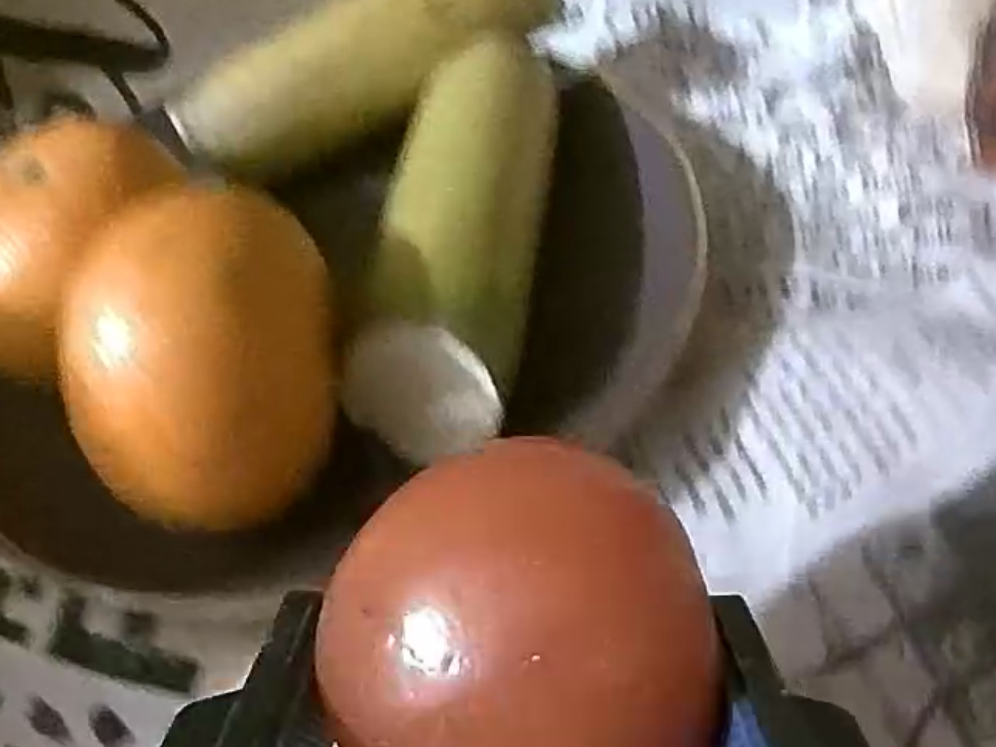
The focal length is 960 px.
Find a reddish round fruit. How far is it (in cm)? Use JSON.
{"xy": [520, 661], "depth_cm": 8.9}
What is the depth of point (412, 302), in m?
0.175
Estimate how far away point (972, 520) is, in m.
0.171
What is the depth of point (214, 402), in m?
0.151
